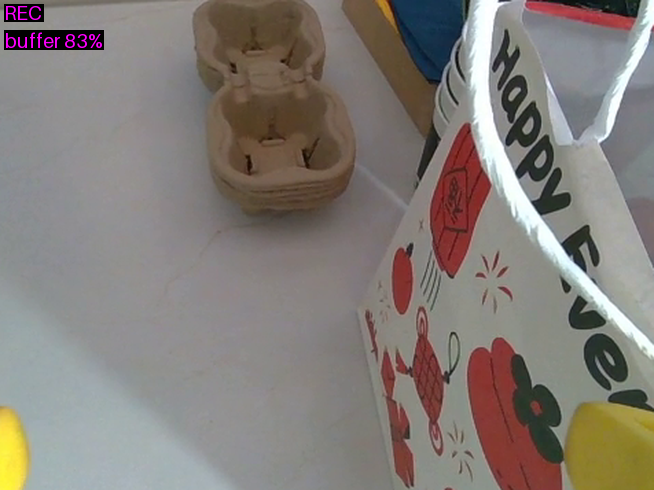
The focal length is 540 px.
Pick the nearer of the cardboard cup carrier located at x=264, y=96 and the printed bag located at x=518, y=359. The printed bag
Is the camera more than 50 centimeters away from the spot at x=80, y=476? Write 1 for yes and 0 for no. 0
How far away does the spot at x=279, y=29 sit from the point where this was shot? 47.7 centimeters
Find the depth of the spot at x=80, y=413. 33.4 centimeters
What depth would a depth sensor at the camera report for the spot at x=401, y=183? 46.7 centimeters
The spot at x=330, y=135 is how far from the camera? 39.7 centimeters
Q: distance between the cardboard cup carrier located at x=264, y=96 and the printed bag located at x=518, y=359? 29.7 centimeters
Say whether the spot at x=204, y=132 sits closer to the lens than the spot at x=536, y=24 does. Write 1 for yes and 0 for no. 0
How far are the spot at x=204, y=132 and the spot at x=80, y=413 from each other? 25.1 centimeters
